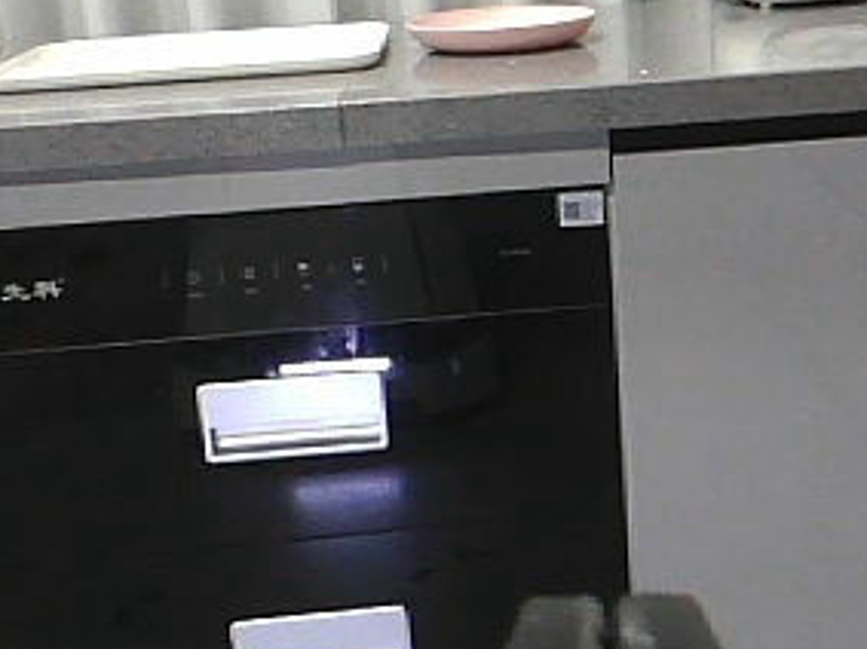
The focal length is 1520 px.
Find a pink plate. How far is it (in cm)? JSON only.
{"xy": [500, 26], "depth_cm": 151.5}
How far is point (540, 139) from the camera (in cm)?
132.2
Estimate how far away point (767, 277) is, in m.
1.377
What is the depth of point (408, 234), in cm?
133.9
